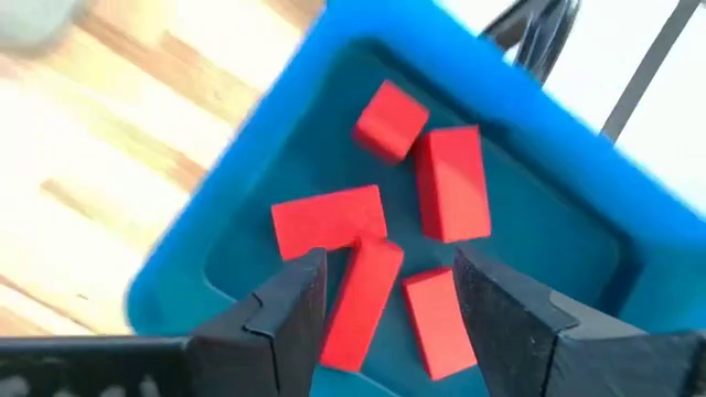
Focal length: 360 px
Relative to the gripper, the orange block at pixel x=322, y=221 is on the left.
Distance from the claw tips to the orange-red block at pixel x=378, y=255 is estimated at 86 mm.
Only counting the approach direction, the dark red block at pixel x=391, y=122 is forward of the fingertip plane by 99 mm.
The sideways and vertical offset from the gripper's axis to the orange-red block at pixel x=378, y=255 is 1 mm left and 41 mm down.
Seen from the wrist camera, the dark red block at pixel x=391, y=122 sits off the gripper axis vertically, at 27 mm up.
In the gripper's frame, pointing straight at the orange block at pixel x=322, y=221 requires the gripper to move down.
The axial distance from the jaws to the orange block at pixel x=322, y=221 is 86 mm.
